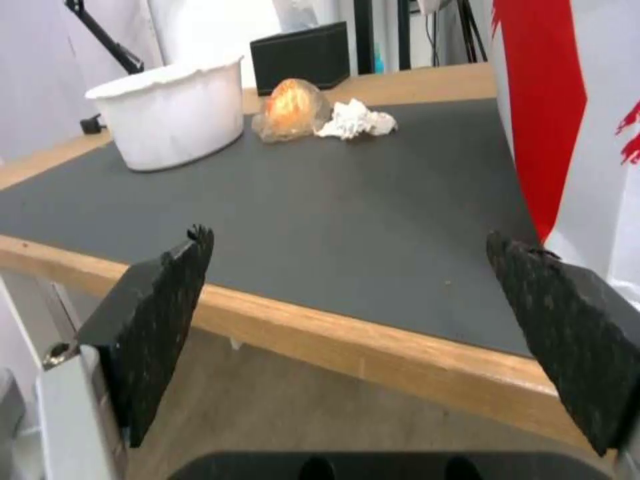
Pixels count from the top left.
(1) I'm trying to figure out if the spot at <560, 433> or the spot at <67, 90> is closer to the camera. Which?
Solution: the spot at <560, 433>
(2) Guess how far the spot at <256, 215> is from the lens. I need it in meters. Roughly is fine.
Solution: around 0.32 m
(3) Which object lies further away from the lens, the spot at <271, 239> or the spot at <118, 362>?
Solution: the spot at <271, 239>
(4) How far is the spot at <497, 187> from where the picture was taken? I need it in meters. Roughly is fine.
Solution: around 0.27 m
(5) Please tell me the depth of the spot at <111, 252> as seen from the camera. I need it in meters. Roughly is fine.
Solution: around 0.31 m
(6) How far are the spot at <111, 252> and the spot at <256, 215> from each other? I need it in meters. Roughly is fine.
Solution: around 0.14 m
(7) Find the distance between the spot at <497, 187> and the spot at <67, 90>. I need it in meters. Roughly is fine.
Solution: around 1.38 m
